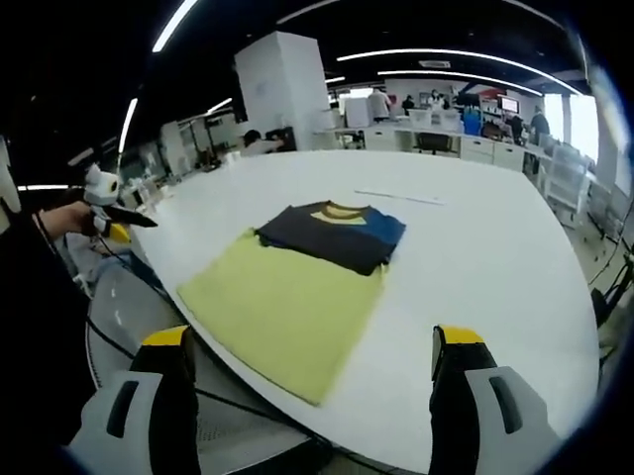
> Now find how far the spot at pixel [198, 221] is from the spot at pixel [296, 257]. Use centimeters. A rough figure will do. Just the number.
48
> Measure the spot at pixel [461, 337] to the spot at pixel [229, 258], straight line. Use centimeters. A rough figure will do. Just the number.
46
> Please report the distance between the lens and the spot at pixel [296, 257]. Use centimeters. A rough figure will do. Just the number.
42
